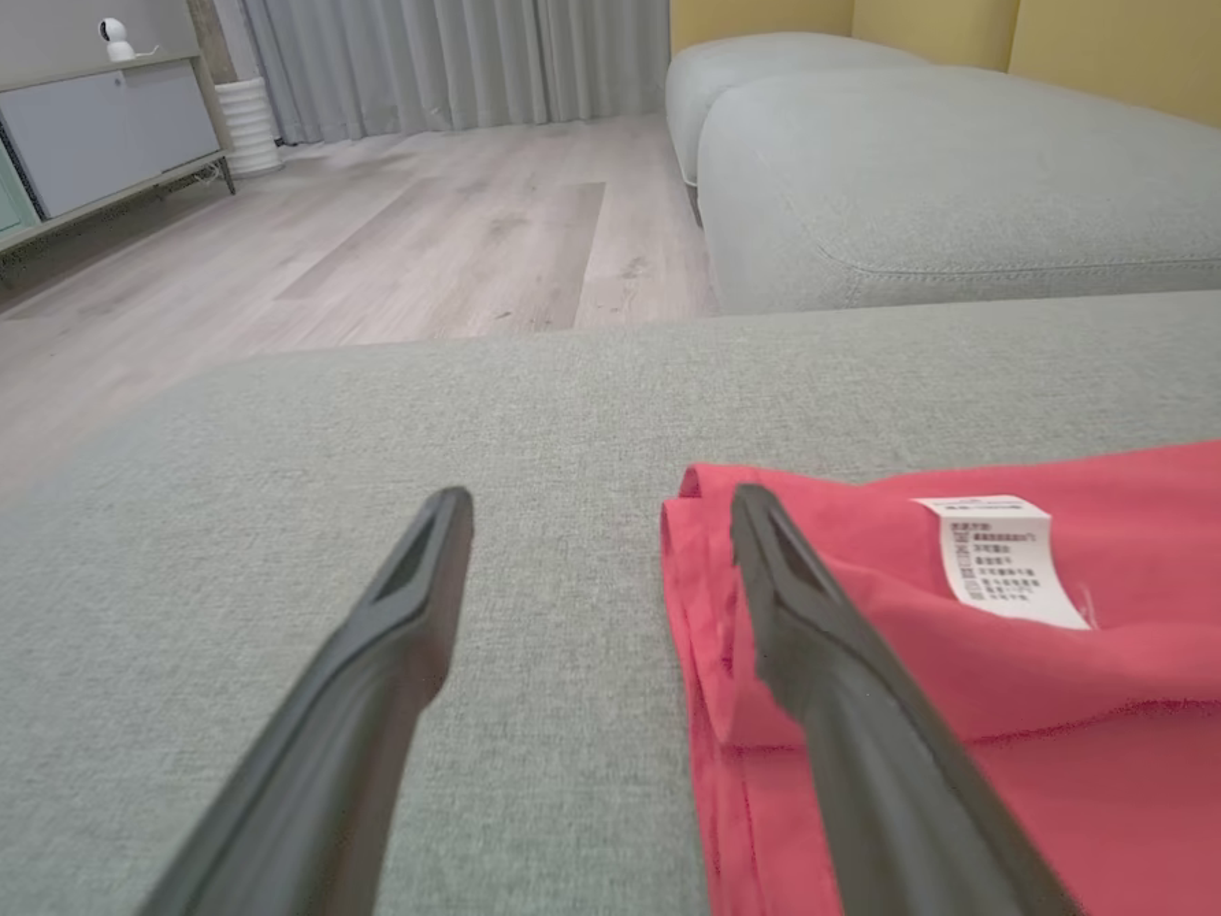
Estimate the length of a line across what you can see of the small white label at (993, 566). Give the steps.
True size ≈ 2.5 cm
Opposite edges: (949, 582), (1049, 546)
Apparent size = √((1049 − 949)² + (582 − 546)²) = 106 px
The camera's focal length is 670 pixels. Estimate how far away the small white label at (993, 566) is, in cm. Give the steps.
Depth = focal length × true size ÷ apparent size = 670 × 2.5 ÷ 106 = 15.8 cm
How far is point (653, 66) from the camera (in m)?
3.132
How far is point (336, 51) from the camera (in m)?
3.176
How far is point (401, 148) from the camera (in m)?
3.013
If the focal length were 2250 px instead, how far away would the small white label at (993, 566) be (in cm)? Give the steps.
Depth = focal length × true size ÷ apparent size = 2250 × 2.5 ÷ 106 = 53.1 cm
